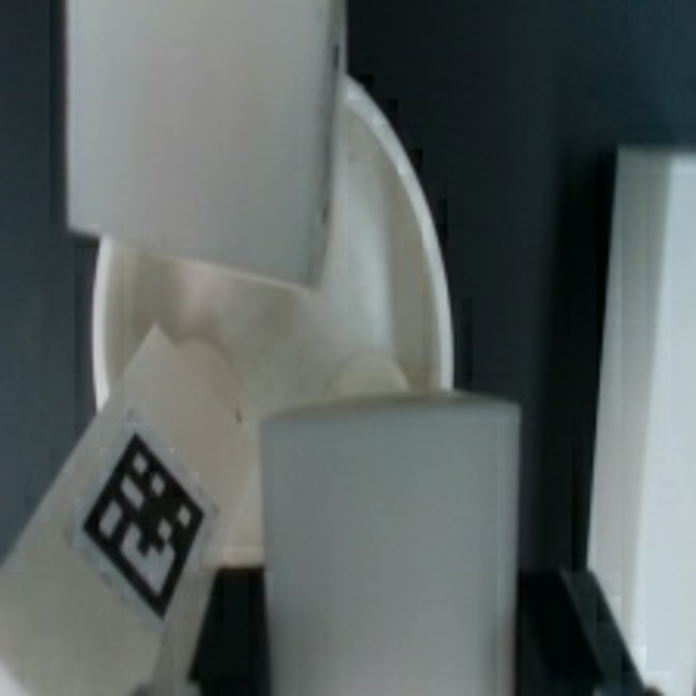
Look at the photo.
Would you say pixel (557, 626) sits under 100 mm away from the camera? yes
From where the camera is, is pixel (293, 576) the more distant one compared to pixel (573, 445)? no
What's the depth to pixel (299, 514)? 75 mm
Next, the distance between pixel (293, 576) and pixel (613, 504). 119 mm
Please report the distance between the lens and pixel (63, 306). 168 mm
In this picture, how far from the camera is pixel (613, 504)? 153 mm
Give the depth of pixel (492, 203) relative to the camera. 158 mm
